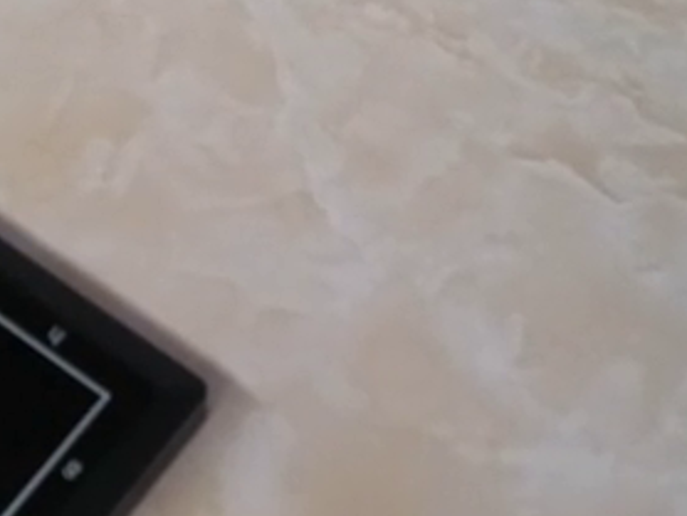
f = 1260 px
Of the spot at pixel (260, 339) and the spot at pixel (344, 8), the more remote from the camera is the spot at pixel (344, 8).
From the look of it, the spot at pixel (411, 60) is 31 cm from the camera.
The straight-line distance between the spot at pixel (243, 388) and the spot at pixel (411, 60) is 10 cm.
